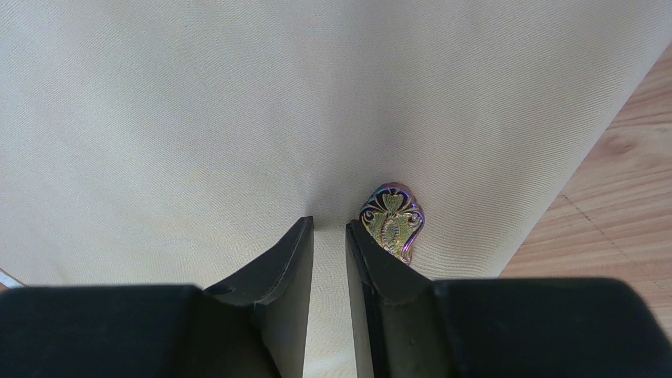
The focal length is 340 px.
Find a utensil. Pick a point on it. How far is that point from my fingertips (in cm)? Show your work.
Where the fingertips would meet: at (330, 227), depth ≈ 14.9 cm
Utensil: at (392, 219), depth ≈ 14.2 cm
Forward = object depth − fingertip depth = 14.2 − 14.9 = -0.7 cm
Right of the fingertips ≈ 2.6 cm
Down from the fingertips ≈ -0.4 cm
Distance = √(forward² + right² + down²) = √((-0.7)² + 2.6² + (-0.4)²) = 2.7 cm
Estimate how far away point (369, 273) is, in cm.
8.5
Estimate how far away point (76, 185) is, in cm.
17.0
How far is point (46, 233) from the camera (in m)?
0.192
